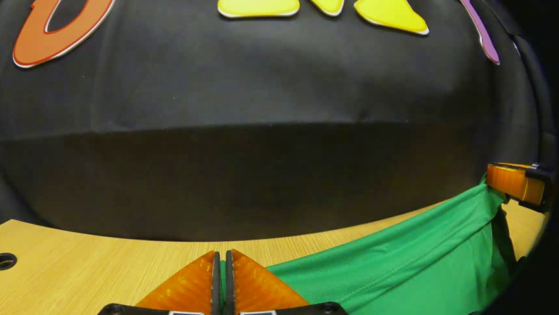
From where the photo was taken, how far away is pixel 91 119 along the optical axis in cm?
15.7

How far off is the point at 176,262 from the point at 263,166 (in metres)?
0.166

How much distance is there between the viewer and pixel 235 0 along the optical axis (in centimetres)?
17.3

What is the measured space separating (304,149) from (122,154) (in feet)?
0.663

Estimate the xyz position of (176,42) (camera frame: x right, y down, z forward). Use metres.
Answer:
(-0.102, -0.141, 0.169)

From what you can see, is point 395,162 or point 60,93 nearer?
point 60,93

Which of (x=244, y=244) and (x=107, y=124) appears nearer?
(x=107, y=124)

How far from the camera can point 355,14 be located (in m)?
0.211

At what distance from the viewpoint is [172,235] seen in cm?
22.5

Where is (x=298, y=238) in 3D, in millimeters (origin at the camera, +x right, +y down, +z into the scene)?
(33, 128, 271)

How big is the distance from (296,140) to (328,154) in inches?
1.75

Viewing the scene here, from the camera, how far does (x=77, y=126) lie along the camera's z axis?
0.152 metres

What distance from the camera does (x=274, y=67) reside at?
0.199m

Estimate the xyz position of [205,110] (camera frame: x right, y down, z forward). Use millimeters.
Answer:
(-72, -53, 189)

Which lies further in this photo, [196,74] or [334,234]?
[334,234]

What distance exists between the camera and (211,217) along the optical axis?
0.226m

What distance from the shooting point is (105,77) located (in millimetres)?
153

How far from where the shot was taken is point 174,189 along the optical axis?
20.4 centimetres

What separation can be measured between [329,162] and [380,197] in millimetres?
125

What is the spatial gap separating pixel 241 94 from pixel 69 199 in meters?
0.285
